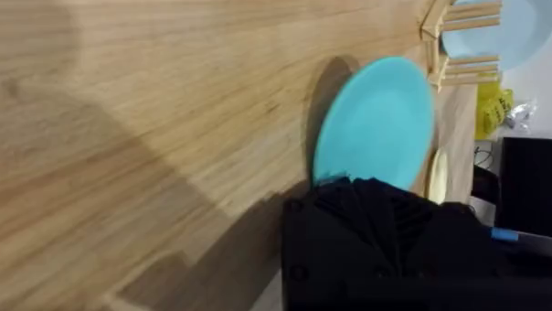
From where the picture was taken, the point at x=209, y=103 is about 13 centimetres away.
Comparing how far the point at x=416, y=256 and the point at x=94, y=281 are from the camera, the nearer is the point at x=94, y=281.
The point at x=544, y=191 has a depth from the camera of 205 centimetres.
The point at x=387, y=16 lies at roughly 28 centimetres from the camera.
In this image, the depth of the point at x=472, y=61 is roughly 42 centimetres.
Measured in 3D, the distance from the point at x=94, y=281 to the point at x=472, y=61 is 46 centimetres.
